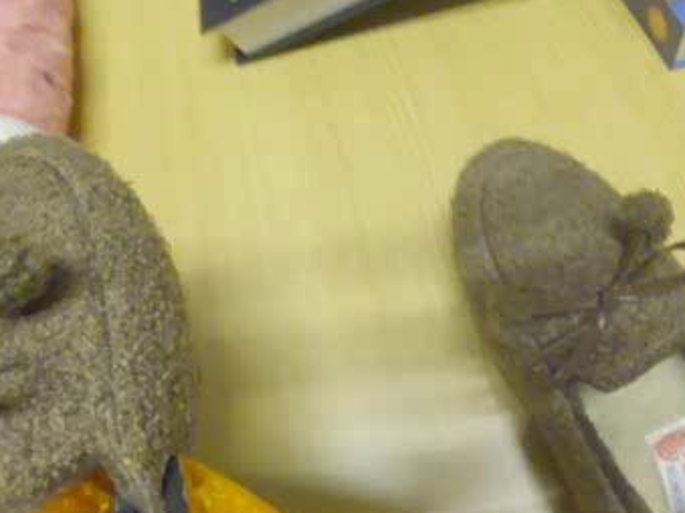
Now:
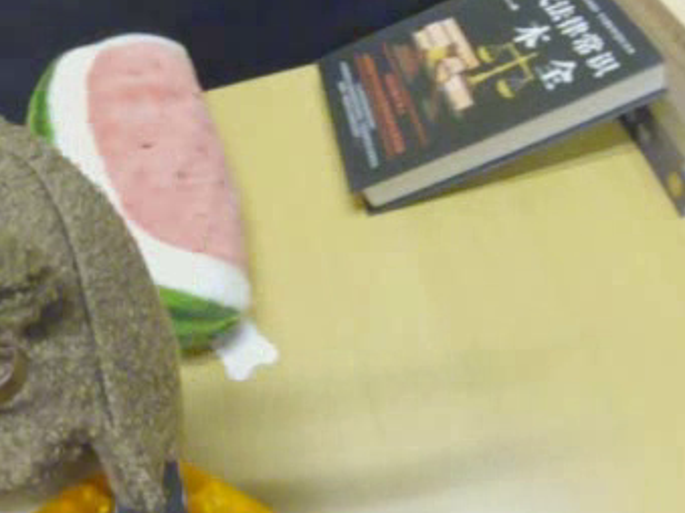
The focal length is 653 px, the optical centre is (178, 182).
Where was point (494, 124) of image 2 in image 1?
out of view
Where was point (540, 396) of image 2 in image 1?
[445, 308]
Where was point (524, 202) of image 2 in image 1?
[445, 46]
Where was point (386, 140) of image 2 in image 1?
out of view
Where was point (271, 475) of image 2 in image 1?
hidden
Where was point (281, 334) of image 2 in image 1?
hidden
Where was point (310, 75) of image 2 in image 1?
out of view
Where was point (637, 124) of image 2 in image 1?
out of view
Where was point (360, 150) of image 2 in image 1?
out of view
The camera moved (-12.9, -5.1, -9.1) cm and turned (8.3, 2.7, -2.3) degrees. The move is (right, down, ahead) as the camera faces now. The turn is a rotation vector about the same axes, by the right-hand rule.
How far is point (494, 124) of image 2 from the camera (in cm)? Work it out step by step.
In image 1: out of view, so can't triangulate
Depth ≈ 42.9 cm
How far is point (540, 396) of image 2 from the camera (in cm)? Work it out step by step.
In image 1: (445, 308)
Lens distortion: too large to triangulate
Depth ≈ 34.4 cm
